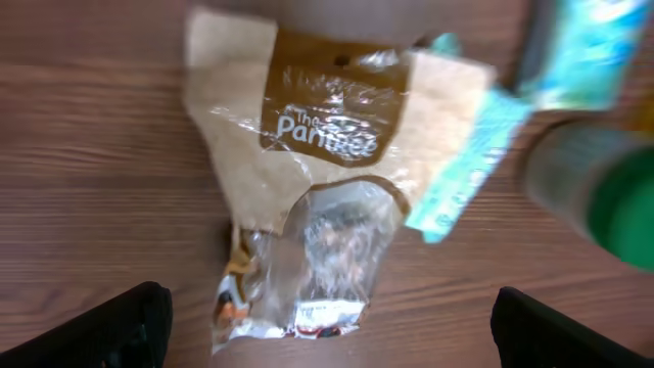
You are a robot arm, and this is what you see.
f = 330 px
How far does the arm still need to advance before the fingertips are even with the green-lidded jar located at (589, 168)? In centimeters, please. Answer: 9.8 centimeters
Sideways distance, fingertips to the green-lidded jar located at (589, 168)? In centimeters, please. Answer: right: 14.6 centimeters
